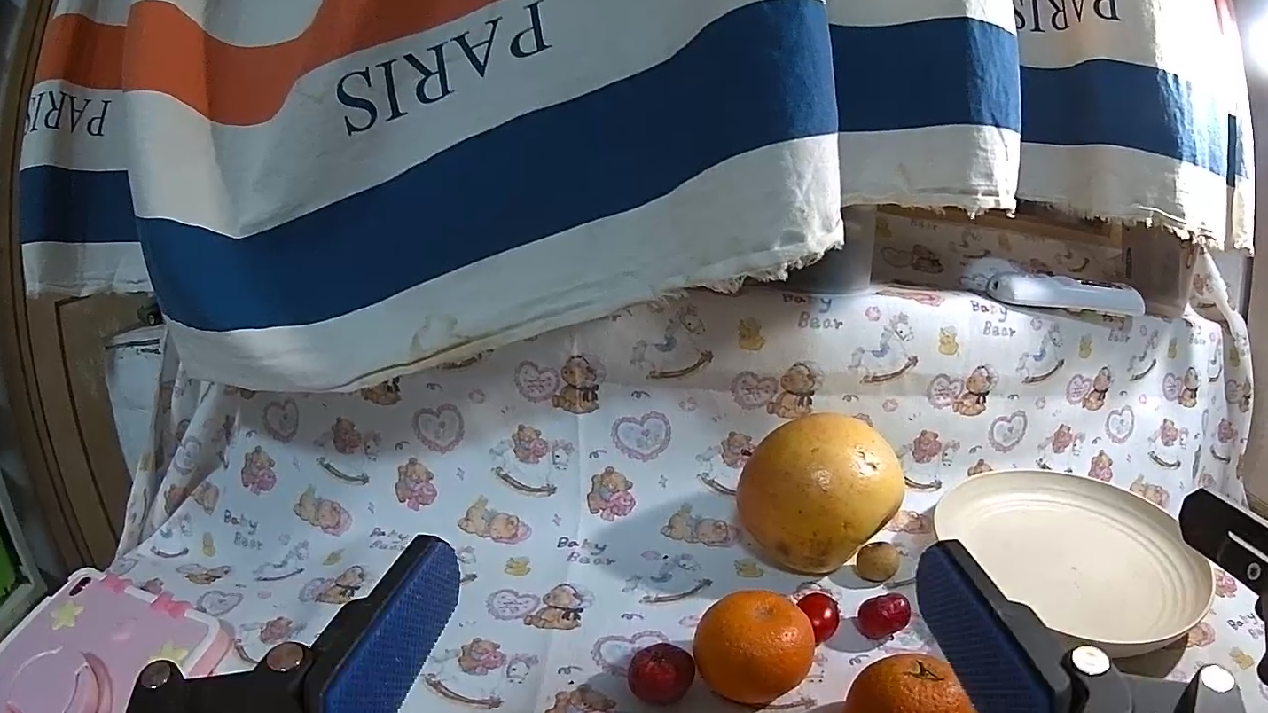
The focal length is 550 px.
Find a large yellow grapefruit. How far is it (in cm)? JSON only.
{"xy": [821, 485], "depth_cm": 25.3}
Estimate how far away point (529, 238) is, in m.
0.247
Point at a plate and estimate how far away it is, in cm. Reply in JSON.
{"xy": [1077, 549], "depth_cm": 27.2}
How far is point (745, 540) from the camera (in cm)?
32.2
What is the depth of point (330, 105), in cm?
21.5
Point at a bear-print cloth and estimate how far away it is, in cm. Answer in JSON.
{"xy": [575, 461], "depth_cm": 33.7}
